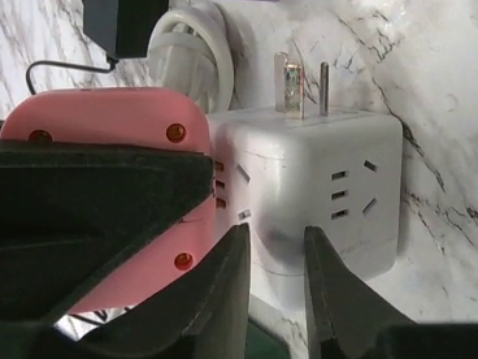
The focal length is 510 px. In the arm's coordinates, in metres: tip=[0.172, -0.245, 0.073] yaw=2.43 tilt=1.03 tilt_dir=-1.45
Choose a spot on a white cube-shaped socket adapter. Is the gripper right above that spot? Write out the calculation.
White cube-shaped socket adapter: at (320, 171)
Going straight down, the gripper lands at: (337, 220)
Offset right in the picture ≈ 0.004 m
Offset up in the picture ≈ 0.019 m
Picture right, in the arm's axes = (cos(yaw), sin(yaw)) = (cos(2.43), sin(2.43)) = (-0.757, 0.653)
Picture up, in the arm's axes = (-sin(yaw), cos(yaw)) = (-0.653, -0.757)
Move = offset right · picture right + offset up · picture up = 0.004 · (-0.757, 0.653) + 0.019 · (-0.653, -0.757) = (-0.015, -0.012) m
Goal = tip + move = (0.172, -0.245) + (-0.015, -0.012) = (0.157, -0.257) m
Length of the move = √((-0.015)² + (-0.012)²) = 0.019 m
Lined up (within 0.02 m)? 0.019 < 0.02, so yes
